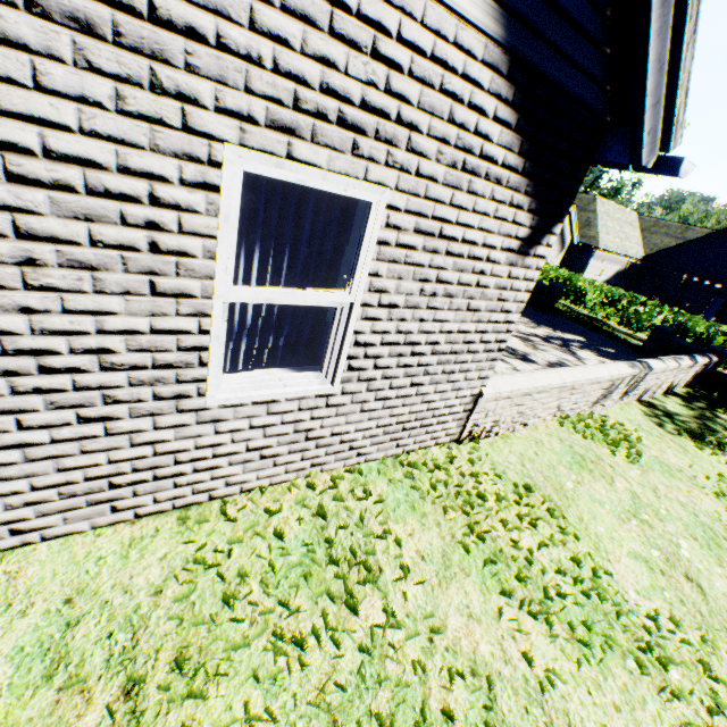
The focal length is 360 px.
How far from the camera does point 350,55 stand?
189cm

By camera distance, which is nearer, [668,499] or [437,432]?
[437,432]

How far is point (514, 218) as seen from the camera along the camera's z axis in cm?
312

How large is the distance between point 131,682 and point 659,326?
535 inches

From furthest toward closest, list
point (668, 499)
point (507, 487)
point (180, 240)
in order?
point (668, 499), point (507, 487), point (180, 240)

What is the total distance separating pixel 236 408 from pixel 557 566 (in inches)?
122

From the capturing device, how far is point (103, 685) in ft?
5.89

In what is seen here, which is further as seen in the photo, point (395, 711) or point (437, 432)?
point (437, 432)

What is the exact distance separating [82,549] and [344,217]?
2931 millimetres

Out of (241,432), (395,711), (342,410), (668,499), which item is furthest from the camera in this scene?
(668,499)

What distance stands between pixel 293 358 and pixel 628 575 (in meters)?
3.79

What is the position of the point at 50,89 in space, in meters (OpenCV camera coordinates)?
(-1.23, -1.08, 1.42)

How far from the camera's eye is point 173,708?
1842mm

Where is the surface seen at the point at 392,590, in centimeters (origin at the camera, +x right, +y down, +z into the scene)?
(21, 165, 265)

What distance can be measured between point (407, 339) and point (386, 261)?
30.7 inches

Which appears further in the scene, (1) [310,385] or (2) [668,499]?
(2) [668,499]

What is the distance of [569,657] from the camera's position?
2.62 metres

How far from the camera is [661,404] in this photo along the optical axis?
7.89 meters

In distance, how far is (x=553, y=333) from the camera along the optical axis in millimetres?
10852

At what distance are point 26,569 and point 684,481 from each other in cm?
733

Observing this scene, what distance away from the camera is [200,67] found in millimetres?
1615

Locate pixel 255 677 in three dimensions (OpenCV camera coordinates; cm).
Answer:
(-61, 177, 204)

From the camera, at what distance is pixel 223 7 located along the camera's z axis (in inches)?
61.2
